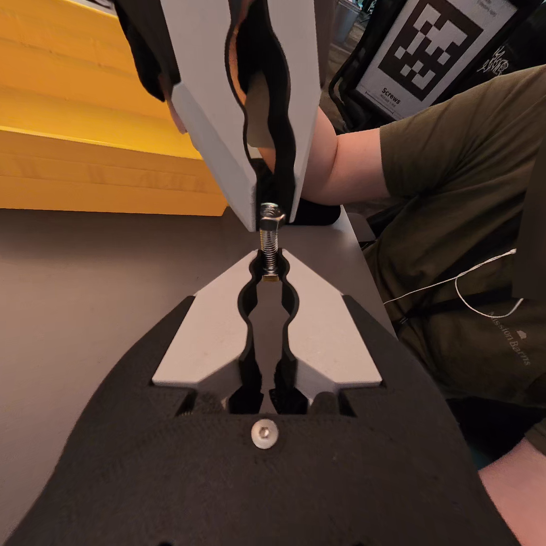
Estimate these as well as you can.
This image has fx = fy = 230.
**Tell me the distance between the bolt at x=268, y=250 and the spot at x=119, y=333. Answer in a sentence.**
I'd say 18.1 centimeters.

**What distance is the spot at x=13, y=275 from the camera at? Tell me briefly.**
Roughly 20.6 centimeters.

**Give the depth of the bolt at x=268, y=250 relative to the camera. Answer in a sentence.**
It's roughly 13.3 centimeters from the lens.

**the depth at the spot at x=495, y=295? Tell me briefly.**
Approximately 28.9 centimeters.

